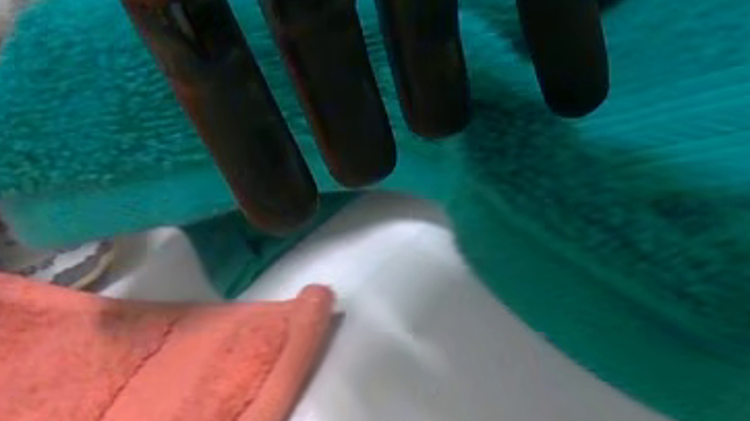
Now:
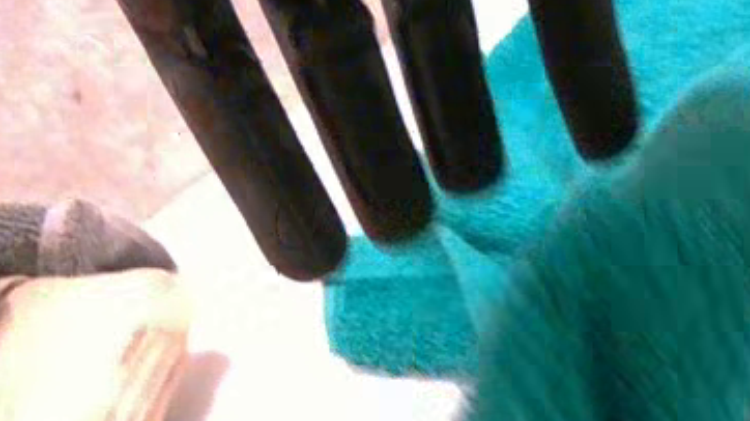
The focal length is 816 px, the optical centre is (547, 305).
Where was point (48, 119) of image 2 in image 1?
out of view
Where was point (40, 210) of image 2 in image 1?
out of view
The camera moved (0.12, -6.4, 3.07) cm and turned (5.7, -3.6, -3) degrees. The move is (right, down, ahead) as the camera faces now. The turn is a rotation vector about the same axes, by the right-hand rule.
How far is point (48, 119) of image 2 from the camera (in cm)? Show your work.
In image 1: out of view, so can't triangulate
Depth by eye ≈ 58.4 cm
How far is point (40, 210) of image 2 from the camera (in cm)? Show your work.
In image 1: out of view, so can't triangulate
Depth by eye ≈ 30.9 cm
